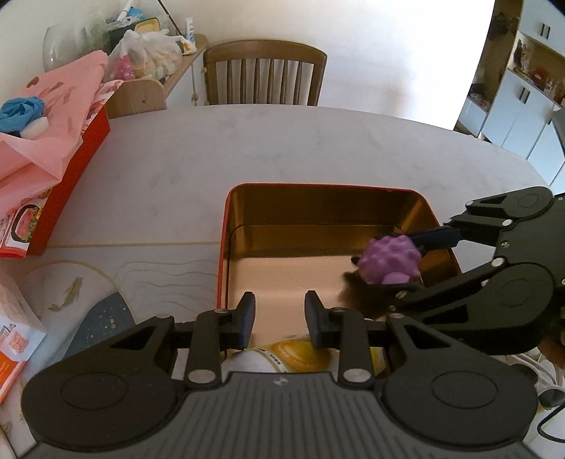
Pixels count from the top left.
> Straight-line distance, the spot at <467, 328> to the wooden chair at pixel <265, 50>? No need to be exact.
Approximately 1034 mm
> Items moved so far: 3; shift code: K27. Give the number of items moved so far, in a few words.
3 items
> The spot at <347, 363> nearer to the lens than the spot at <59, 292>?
Yes
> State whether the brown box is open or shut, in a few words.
open at the top
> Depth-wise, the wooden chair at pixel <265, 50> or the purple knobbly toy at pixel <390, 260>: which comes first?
The purple knobbly toy
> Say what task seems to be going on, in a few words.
moving an item into or out of a box
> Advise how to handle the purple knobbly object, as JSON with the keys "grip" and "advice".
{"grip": "gentle", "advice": "Hold it around the middle and avoid squeezing its bumpy surface too hard."}
